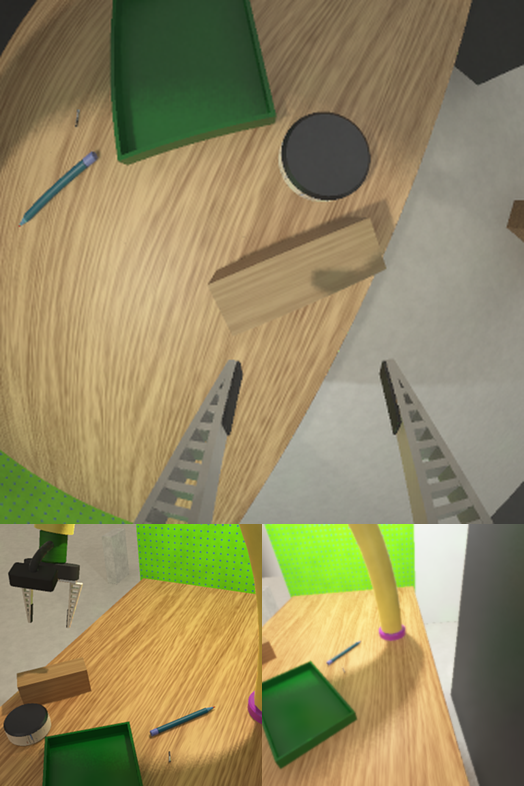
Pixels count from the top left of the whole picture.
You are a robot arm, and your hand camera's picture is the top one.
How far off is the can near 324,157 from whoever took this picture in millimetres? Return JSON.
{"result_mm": 235}

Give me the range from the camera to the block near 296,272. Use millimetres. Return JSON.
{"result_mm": 225}

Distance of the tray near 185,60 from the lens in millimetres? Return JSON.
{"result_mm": 243}

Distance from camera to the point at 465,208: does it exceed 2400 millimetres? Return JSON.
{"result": false}

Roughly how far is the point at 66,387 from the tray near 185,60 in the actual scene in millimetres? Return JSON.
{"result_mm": 424}

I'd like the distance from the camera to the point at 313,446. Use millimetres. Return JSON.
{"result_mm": 1305}

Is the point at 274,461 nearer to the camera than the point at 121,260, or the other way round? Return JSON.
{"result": "point at 121,260"}

